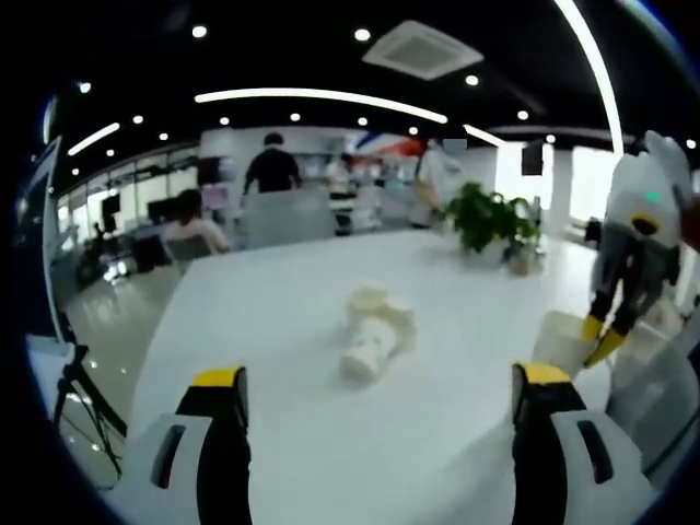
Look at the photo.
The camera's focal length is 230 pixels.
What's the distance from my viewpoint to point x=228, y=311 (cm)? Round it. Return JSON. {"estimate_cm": 47}
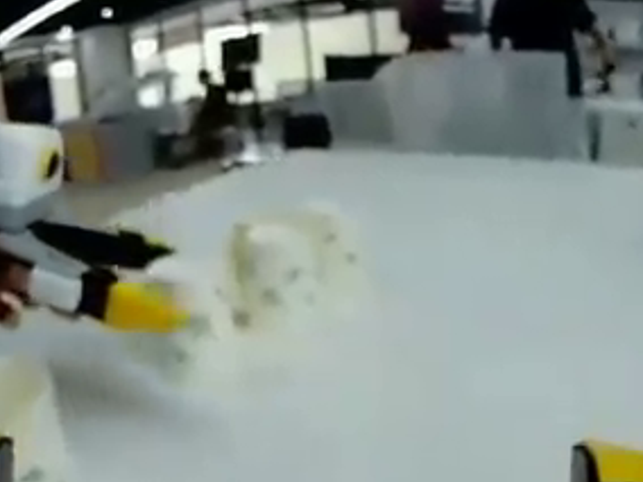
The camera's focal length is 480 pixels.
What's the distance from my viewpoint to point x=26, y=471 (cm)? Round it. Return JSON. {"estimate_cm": 17}
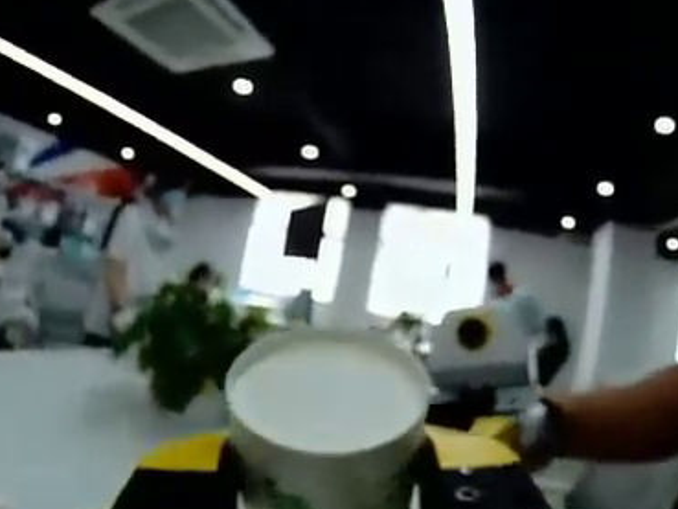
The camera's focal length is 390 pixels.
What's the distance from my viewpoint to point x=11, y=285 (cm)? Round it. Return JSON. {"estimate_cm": 191}
